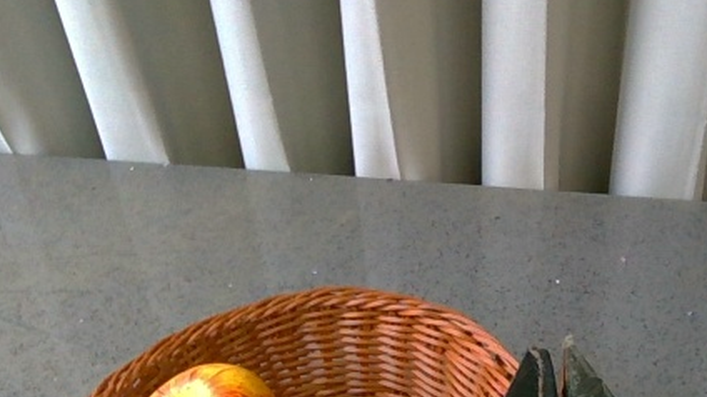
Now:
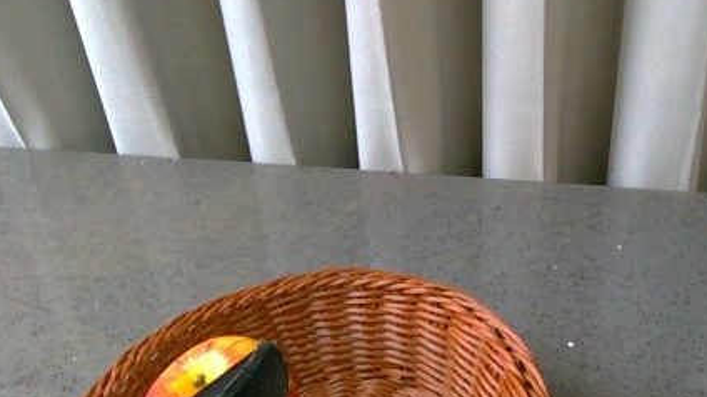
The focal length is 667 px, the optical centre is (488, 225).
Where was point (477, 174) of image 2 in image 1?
[477, 181]
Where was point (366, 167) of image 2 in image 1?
[361, 174]
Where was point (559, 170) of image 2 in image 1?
[560, 178]
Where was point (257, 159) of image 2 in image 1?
[250, 164]
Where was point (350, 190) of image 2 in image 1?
[346, 199]
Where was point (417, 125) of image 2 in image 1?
[414, 132]
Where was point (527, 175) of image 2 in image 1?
[528, 183]
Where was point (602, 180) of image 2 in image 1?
[605, 189]
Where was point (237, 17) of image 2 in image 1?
[228, 20]
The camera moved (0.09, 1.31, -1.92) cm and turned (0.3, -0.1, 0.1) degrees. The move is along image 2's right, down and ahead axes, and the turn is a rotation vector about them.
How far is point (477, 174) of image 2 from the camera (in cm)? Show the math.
Same point in image 1: (477, 181)
Lens distortion: small
With the camera's turn undone = (477, 181) rotated by (-0.3, 0.1, -0.1) degrees = (478, 185)
Disparity in y = 185 - 174 = 11 px
Pixels from centre = 185 - 225 = -40 px
Depth = (focal length * move down - pixels from centre * move ahead) / disparity = (667 * 1.31 - (-40) * (-1.92)) / 11 = (873.77 - 76.8) / 11 = 796.97 / 11 = 72.5 cm
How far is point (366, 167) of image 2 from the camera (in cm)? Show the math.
Same point in image 1: (361, 174)
Lens distortion: small
With the camera's turn undone = (361, 174) rotated by (-0.3, 0.1, -0.1) degrees = (362, 178)
Disparity in y = 178 - 167 = 11 px
Pixels from centre = 178 - 225 = -47 px
Depth = (focal length * move down - pixels from centre * move ahead) / disparity = (667 * 1.31 - (-47) * (-1.92)) / 11 = (873.77 - 90.24) / 11 = 783.53 / 11 = 71.2 cm
